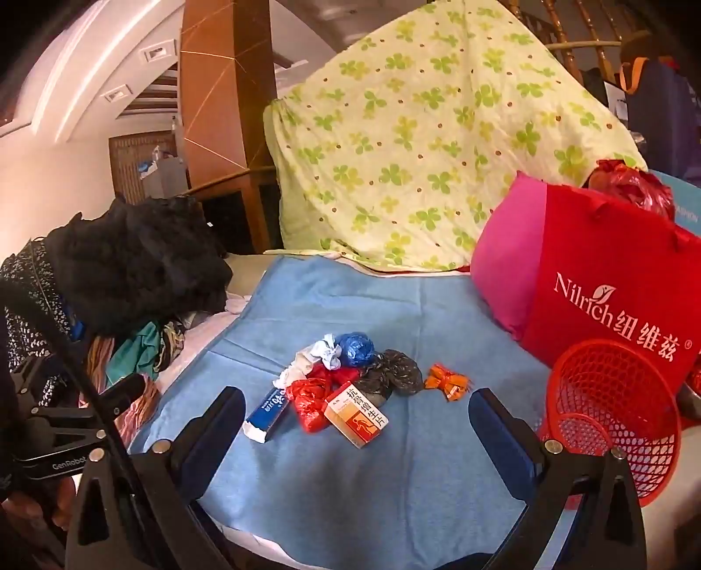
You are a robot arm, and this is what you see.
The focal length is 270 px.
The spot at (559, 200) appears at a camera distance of 29.6cm.
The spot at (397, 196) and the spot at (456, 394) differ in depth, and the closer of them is the spot at (456, 394).
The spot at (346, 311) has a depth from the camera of 70.7cm.
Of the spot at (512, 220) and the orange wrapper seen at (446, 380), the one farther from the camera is the spot at (512, 220).
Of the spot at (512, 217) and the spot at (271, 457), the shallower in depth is the spot at (271, 457).
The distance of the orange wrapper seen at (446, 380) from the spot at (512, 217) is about 43.0cm.
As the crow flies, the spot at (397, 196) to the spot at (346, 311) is 59.7cm.
